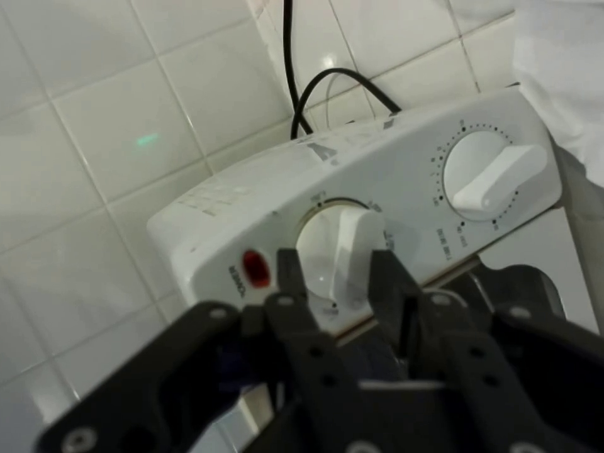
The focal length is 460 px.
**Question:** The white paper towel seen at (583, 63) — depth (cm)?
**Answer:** 18.9 centimetres

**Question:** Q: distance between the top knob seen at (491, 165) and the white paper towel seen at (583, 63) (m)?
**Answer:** 0.054 metres

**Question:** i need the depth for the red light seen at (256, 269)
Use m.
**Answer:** 0.180 metres

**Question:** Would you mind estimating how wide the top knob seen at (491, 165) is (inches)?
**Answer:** 1.5 inches

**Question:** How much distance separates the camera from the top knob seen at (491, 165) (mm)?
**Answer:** 196 millimetres

